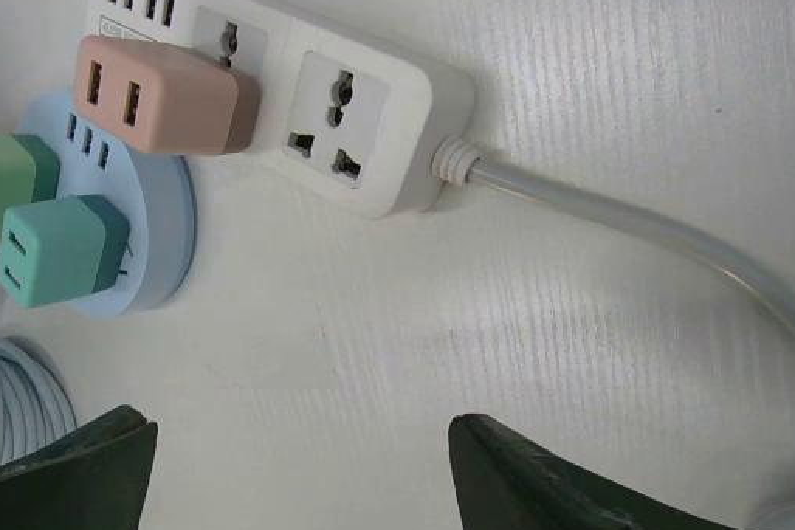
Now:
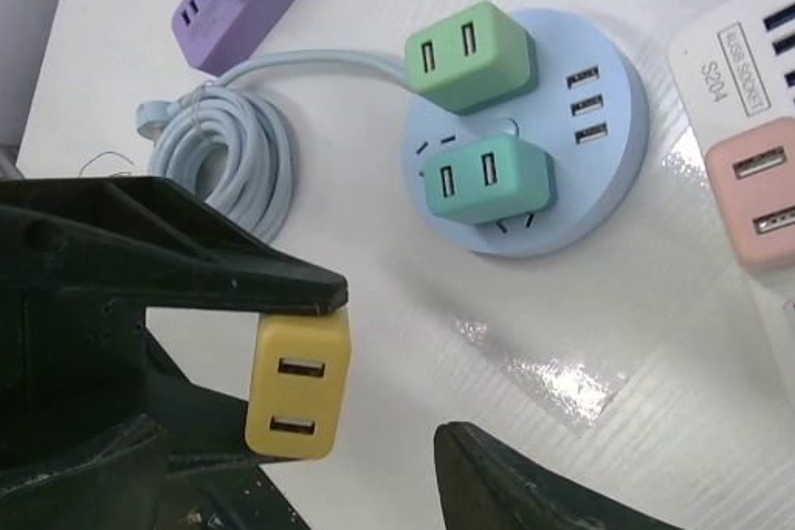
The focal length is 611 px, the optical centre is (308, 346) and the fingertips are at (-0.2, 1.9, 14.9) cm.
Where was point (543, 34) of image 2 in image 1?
[36, 126]
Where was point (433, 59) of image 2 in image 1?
out of view
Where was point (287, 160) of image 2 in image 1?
[34, 365]
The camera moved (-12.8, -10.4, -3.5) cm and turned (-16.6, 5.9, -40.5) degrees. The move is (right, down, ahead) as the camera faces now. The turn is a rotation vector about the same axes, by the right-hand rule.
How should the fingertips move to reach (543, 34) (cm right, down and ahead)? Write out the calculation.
Match in image 1: (36, 126)
Lens distortion: small
Corrected for the turn = (36, 126) rotated by (16.6, -5.9, 40.5) degrees = (232, -301)
Disparity in y = -301 - 34 = -335 px
Pixels from centre = -301 - 346 = -647 px
Depth = (focal length * move down - pixels from centre * move ahead) / disparity = (611 * (-10.4) - (-647) * (-3.5)) / (-335) = (-6354.4 - 2264.5) / (-335) = -8618.9 / (-335) = 25.7 cm
Right of the camera ≈ 10.0 cm
Down from the camera ≈ -13.3 cm
Offset = (right, down, depth) - fingertips = (10.0, -13.3, 25.7) - (-0.2, 1.9, 14.9) = (10.2, -15.2, 10.8) cm
Between the fingers? no
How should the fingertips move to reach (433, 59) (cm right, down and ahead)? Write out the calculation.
Match in image 1: out of view, so can't triangulate
Estimated depth ≈ 24.5 cm
Right of the camera = (x - centre x) * depth / focal length = (433 - 308) * 24.5 / 611 = 5.0 cm
Down from the camera = (y - centre y) * depth / focal length = (59 - 346) * 24.5 / 611 = -11.5 cm
Offset = (right, down, depth) - fingertips = (5.0, -11.5, 24.5) - (-0.2, 1.9, 14.9) = (5.2, -13.4, 9.6) cm
Between the fingers? no
